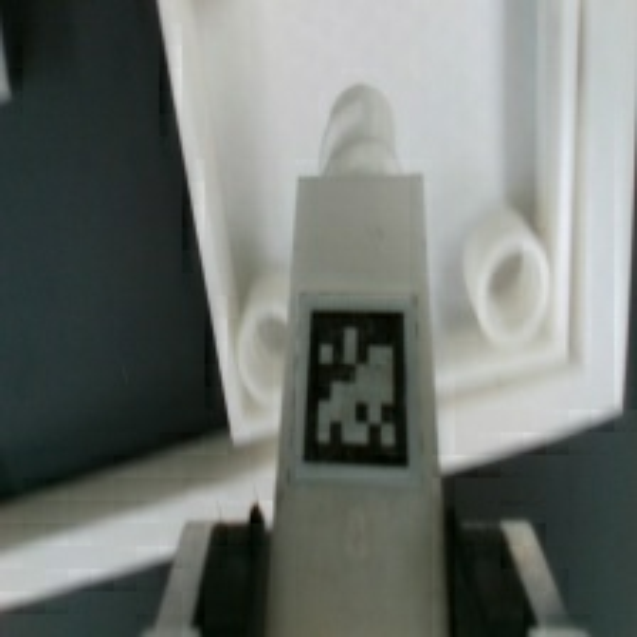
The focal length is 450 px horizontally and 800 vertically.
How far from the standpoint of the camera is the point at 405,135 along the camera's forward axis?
217mm

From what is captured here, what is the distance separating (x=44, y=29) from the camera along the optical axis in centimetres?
20.8

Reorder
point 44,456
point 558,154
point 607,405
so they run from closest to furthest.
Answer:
point 558,154
point 607,405
point 44,456

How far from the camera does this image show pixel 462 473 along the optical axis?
26.3cm

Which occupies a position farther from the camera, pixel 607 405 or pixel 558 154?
pixel 607 405

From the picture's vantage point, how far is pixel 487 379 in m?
0.221

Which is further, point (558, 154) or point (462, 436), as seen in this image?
point (462, 436)

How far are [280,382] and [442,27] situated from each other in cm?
12.1

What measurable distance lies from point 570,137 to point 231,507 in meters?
0.186

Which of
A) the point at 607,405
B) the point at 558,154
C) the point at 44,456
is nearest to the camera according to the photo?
the point at 558,154

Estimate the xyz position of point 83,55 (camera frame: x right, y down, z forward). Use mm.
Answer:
(-112, -68, 211)

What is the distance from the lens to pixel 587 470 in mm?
263

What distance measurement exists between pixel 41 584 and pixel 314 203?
0.790ft

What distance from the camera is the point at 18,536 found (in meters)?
0.251

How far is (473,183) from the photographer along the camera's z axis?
223 millimetres

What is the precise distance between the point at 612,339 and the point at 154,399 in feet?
0.773

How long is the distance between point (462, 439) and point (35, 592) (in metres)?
0.238

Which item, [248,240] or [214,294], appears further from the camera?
[248,240]

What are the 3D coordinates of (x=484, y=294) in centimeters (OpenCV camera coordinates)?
(7.7, -0.5, 21.3)

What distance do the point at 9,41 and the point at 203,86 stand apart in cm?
9.1

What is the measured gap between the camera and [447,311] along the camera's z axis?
23.8 cm

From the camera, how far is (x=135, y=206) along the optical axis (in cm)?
22.8

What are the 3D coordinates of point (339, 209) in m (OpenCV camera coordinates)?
(0.003, -0.012, 0.093)
